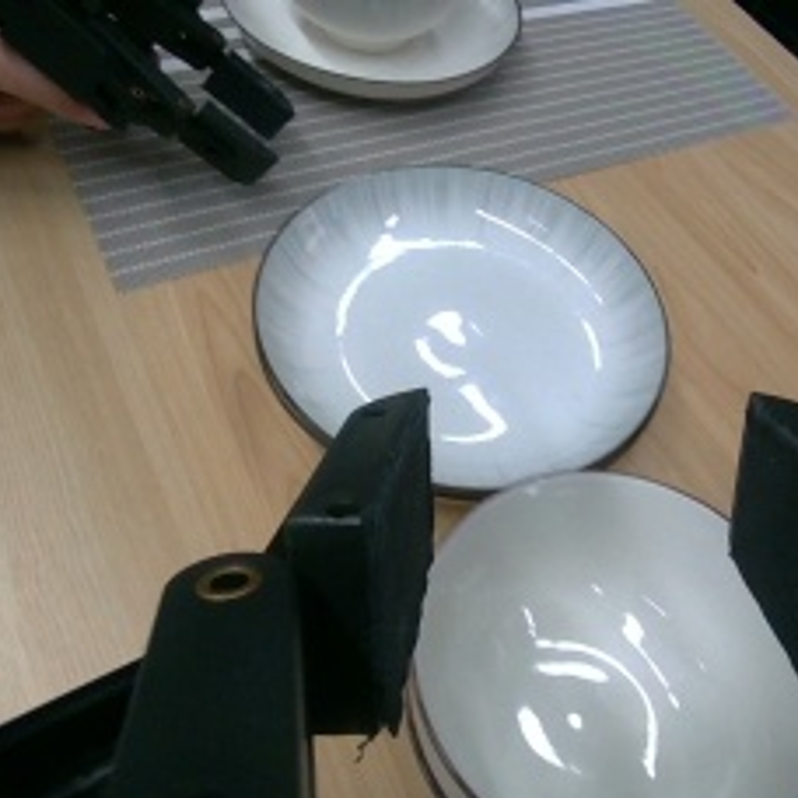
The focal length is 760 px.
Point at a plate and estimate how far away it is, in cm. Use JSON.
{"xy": [453, 288], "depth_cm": 36.7}
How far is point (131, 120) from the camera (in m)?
0.32
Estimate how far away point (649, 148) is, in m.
0.48
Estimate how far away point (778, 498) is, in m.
0.09
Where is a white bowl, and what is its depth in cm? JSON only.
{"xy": [617, 722], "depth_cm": 22.4}
